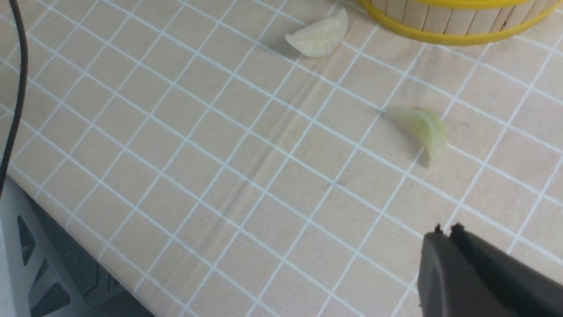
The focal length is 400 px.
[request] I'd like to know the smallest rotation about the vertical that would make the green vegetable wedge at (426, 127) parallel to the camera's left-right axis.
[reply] 56 degrees
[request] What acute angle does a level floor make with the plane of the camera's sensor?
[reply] 20 degrees
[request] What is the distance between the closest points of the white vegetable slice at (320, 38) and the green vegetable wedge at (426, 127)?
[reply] 7.7 cm
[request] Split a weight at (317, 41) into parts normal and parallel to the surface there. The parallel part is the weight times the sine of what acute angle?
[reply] 32 degrees
